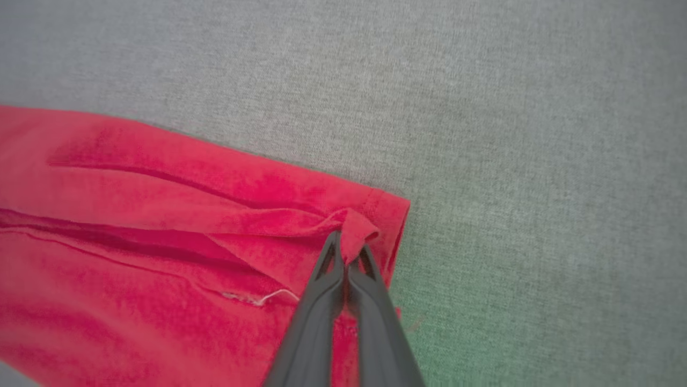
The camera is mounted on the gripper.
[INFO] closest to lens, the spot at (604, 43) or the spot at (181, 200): The spot at (181, 200)
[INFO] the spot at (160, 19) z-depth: 179 millimeters
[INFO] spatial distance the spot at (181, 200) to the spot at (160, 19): 145 millimeters
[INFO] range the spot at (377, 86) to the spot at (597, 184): 124 millimeters
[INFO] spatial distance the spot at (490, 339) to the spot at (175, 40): 250 millimeters
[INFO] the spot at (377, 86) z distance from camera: 150 millimeters
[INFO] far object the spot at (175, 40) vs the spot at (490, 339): The spot at (175, 40)
